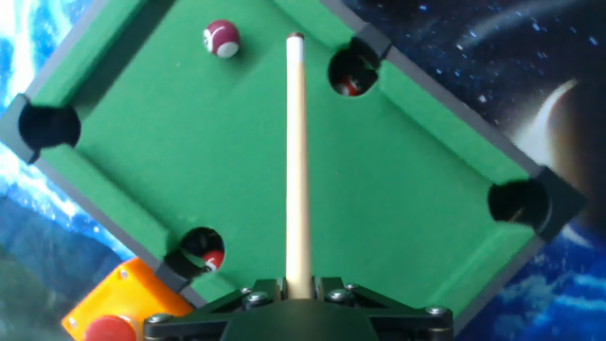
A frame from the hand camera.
the ball at [222, 36] grip opening (inches): 0.9
depth reading for the ball at [222, 36] (inches): 11.3
the cue at [299, 290] range from camera (inches): 6.3
